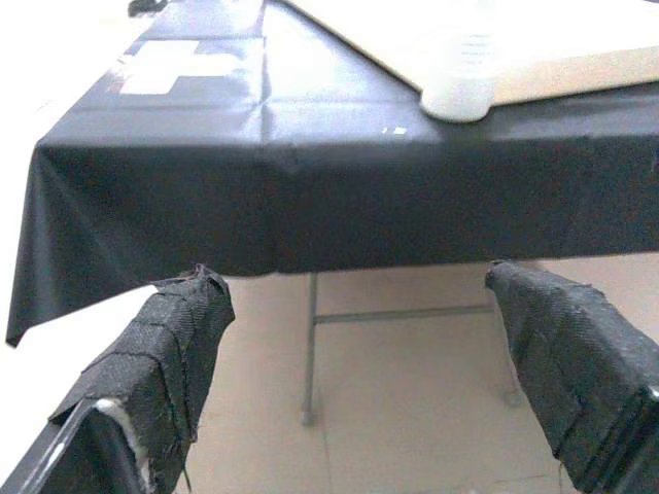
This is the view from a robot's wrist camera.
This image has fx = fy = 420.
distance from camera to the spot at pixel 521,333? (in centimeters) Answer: 8.9 cm.
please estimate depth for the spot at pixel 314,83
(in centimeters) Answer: 37.6 cm.
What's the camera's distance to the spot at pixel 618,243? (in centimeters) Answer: 35.6 cm.
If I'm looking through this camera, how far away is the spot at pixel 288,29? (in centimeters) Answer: 50.7 cm.
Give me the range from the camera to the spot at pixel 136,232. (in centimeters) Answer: 30.6 cm.
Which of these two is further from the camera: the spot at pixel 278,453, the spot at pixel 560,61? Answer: The spot at pixel 278,453.
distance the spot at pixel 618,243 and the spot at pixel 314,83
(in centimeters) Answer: 29.7 cm.
